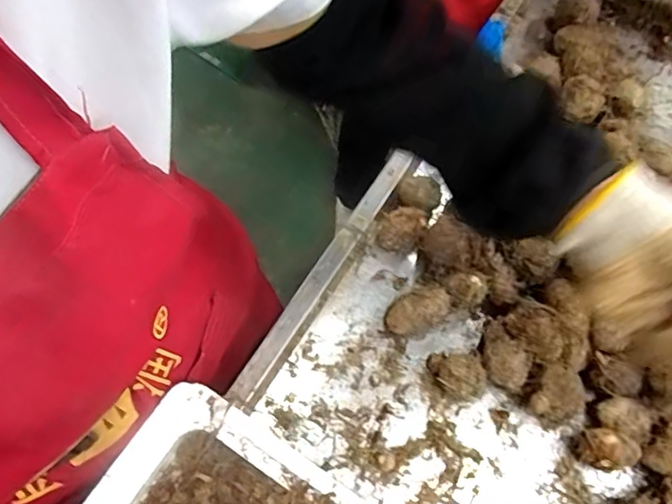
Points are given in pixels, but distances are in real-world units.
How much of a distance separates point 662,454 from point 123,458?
1.393 ft

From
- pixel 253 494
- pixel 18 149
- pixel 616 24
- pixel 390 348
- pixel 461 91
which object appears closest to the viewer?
pixel 18 149

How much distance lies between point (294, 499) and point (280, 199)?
114.1cm

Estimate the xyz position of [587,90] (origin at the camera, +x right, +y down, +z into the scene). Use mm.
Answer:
(254, -164, 564)

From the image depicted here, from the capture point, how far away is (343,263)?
53.8 centimetres

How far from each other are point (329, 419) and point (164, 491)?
146 mm

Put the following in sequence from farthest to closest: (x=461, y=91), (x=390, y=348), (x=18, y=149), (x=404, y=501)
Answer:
(x=390, y=348) > (x=404, y=501) > (x=461, y=91) > (x=18, y=149)

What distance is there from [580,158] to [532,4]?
46.1cm

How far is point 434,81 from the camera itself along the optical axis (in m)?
0.340

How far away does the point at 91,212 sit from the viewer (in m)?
0.239

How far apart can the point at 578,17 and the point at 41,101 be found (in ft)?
2.038

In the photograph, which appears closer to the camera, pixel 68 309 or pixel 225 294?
pixel 68 309

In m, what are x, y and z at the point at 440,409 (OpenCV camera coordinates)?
(0.093, 0.140, 0.494)

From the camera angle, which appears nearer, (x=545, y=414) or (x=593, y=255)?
(x=593, y=255)

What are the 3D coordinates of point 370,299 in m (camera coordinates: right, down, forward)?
(0.033, 0.045, 0.534)

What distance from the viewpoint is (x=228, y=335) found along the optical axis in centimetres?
50.4

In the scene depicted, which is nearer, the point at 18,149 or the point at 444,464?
the point at 18,149

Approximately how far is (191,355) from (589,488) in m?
0.351

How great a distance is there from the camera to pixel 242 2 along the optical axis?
26.2 cm

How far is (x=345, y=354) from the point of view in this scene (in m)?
0.513

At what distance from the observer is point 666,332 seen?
33.6 cm

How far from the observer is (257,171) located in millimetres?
1508

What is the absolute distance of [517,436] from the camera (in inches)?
19.25
